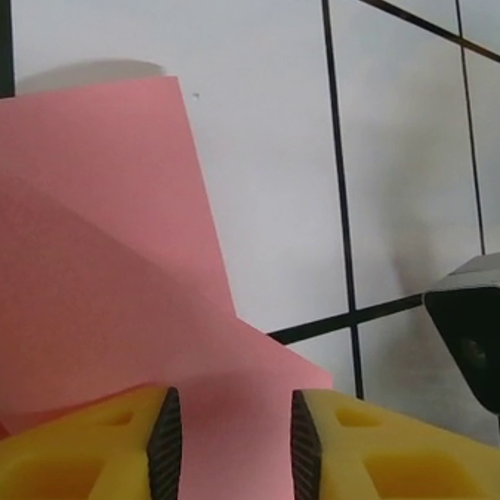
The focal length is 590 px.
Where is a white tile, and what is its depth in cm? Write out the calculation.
Location: (403, 110)
Edge pixels: (394, 18), (419, 289)
Apparent size = sqrt((419 - 394)**2 + (289 - 18)**2) = 272 px
Actual size ~ 9.4 cm
Depth = focal length * actual size / apparent size = 590 * 9.4 / 272 = 20.4 cm
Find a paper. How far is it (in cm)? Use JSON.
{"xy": [61, 278], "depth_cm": 9.4}
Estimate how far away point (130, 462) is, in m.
0.067
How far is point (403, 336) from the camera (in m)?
0.186
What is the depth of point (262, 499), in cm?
11.4
